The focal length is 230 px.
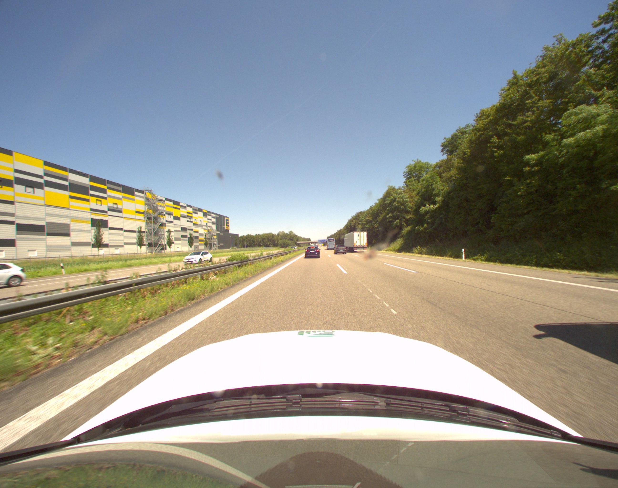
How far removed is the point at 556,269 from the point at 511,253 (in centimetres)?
612

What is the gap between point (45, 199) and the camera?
217 ft

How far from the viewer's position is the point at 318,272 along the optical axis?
42.8 feet

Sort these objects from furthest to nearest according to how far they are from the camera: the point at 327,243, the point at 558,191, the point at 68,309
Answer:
the point at 327,243
the point at 558,191
the point at 68,309

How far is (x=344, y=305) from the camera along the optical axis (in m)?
5.87

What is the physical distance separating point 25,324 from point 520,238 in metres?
27.3

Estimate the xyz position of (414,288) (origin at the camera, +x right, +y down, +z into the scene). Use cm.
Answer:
(348, 155, 796)

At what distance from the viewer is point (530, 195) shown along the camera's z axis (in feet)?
58.3

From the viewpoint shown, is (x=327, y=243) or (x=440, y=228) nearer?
(x=440, y=228)

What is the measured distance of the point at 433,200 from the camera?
35351 millimetres

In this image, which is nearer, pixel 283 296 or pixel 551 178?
pixel 283 296

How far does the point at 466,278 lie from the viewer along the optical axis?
32.8ft

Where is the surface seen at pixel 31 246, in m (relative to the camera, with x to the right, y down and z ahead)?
(-76.05, 1.14, 62.29)

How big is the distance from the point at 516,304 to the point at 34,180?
102m

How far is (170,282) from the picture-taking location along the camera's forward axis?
25.4 feet

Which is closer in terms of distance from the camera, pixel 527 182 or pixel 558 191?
pixel 558 191

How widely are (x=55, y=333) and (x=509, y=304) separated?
30.2ft

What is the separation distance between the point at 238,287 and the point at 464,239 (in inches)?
1094

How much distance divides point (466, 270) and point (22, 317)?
1619 cm

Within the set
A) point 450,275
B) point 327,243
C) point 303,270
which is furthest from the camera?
point 327,243

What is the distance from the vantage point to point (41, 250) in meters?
64.6

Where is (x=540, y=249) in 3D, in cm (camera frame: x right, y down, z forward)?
(1544, 48, 1570)

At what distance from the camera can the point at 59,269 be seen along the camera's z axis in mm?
15268
